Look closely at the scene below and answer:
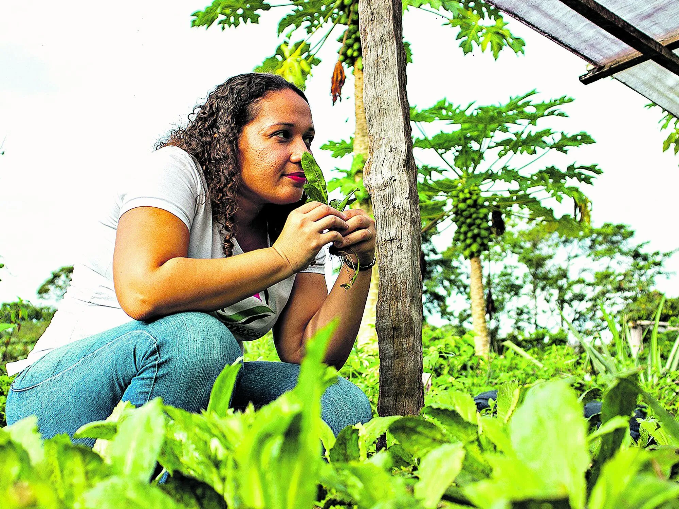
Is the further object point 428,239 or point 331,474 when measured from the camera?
point 428,239

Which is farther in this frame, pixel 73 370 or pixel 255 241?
pixel 255 241

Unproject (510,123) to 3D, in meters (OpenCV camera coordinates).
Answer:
(1.63, -1.25, 5.66)

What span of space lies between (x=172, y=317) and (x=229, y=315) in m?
0.32

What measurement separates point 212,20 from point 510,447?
214 inches

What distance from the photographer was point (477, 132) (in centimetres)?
582

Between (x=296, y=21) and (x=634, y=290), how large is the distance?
1310 cm

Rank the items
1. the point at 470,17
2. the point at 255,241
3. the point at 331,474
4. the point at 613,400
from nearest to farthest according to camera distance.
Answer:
the point at 331,474 → the point at 613,400 → the point at 255,241 → the point at 470,17

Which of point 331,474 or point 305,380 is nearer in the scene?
point 305,380

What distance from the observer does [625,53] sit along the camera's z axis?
3.39 metres

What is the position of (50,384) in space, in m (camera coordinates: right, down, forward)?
(-0.60, 0.27, 1.21)

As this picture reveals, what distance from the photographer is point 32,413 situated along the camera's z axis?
1.22 m

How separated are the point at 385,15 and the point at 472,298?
511 centimetres

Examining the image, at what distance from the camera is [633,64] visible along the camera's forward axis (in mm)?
3382

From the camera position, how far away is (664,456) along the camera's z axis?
1.35 feet

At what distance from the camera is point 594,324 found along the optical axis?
13.7 m

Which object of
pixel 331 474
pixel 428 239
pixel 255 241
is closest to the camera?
pixel 331 474

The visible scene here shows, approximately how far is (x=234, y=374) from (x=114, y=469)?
0.45 feet

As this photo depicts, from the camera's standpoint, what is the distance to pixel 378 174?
1266 millimetres

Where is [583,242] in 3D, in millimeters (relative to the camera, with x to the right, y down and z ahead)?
(6802, -346, 16617)

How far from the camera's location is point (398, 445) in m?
0.53

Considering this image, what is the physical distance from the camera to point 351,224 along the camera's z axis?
4.23 ft

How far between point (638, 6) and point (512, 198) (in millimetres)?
3385
